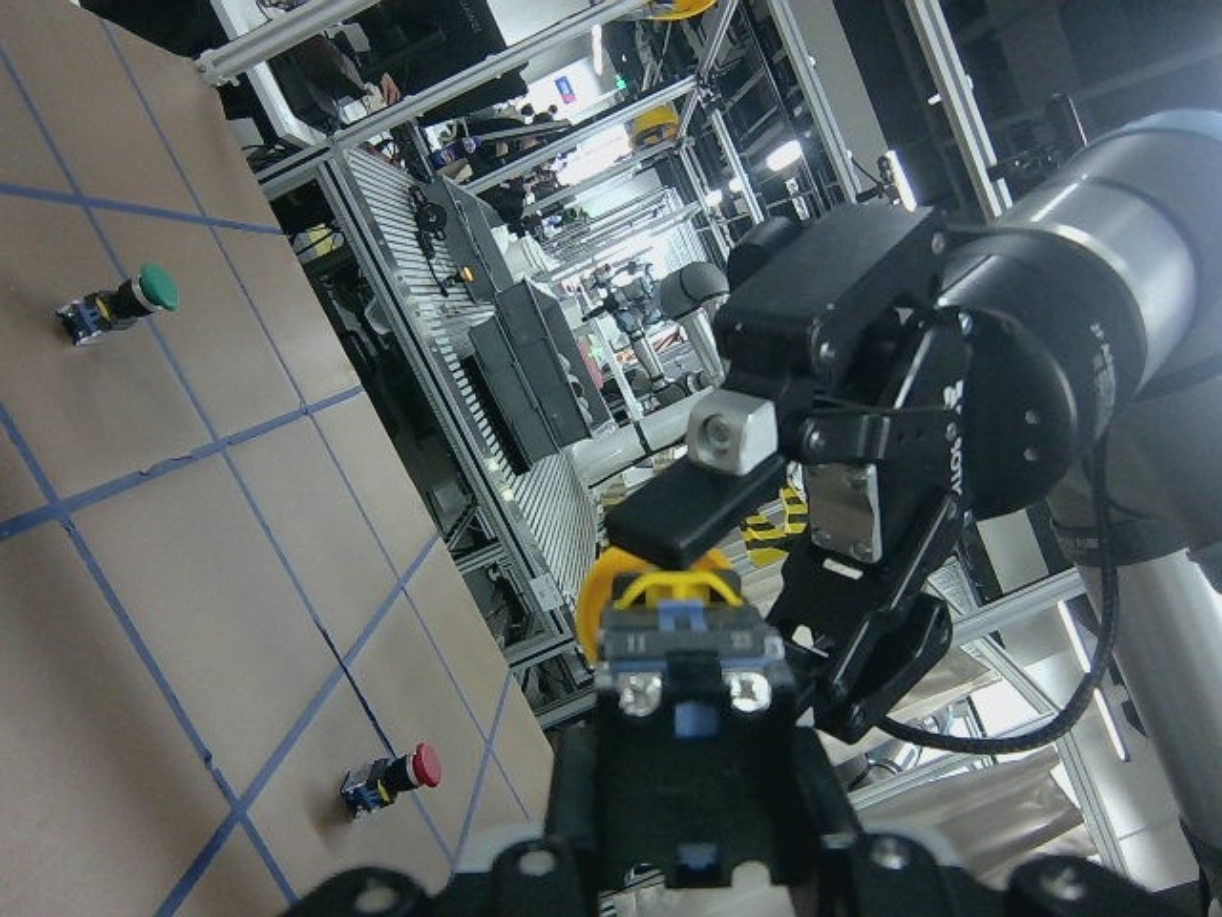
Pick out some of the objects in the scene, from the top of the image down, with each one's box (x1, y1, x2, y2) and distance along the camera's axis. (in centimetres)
1. green push button: [139, 264, 179, 311], 67.5 cm
2. red push button: [411, 743, 441, 787], 76.6 cm

